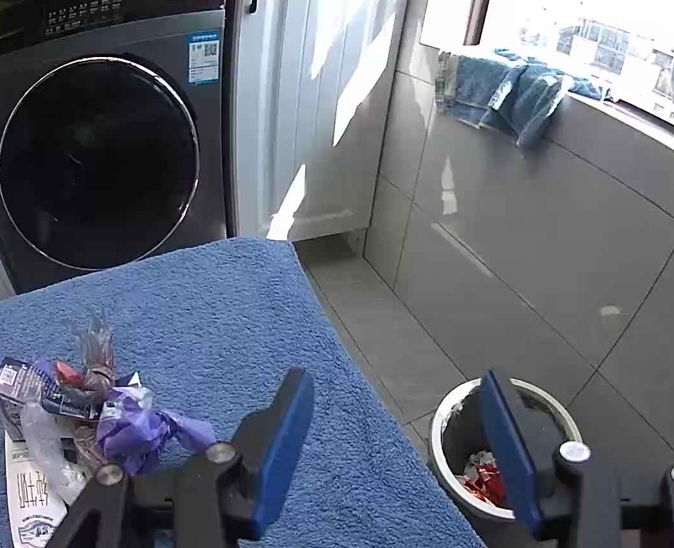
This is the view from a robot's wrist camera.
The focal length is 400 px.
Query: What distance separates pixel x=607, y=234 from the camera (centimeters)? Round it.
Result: 50
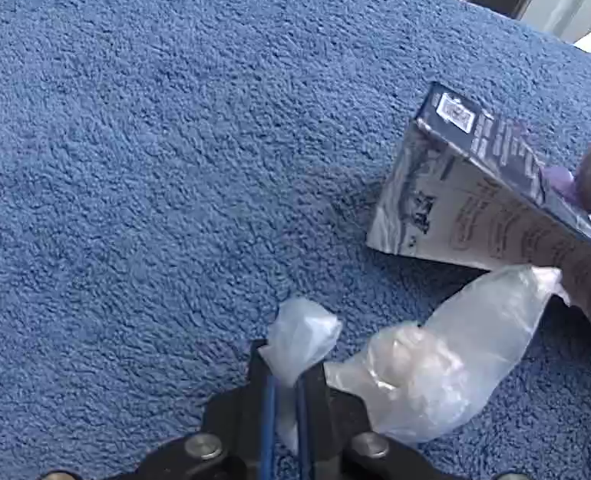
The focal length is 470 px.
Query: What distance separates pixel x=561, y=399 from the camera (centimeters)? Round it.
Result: 16
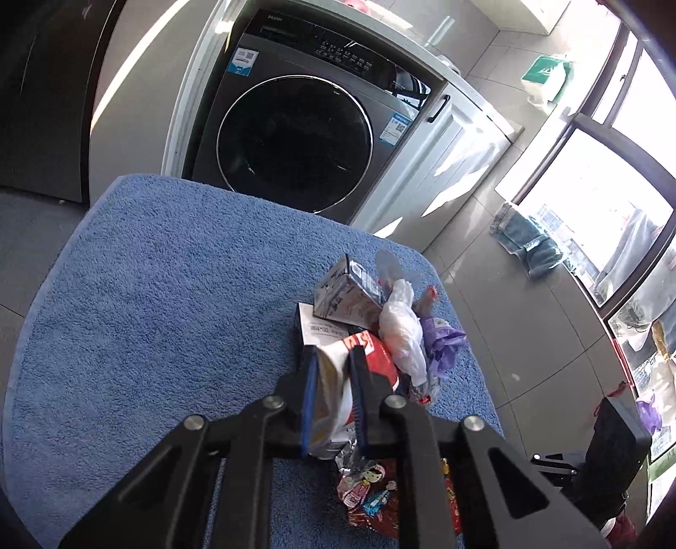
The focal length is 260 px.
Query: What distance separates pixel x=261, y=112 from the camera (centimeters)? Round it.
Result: 59
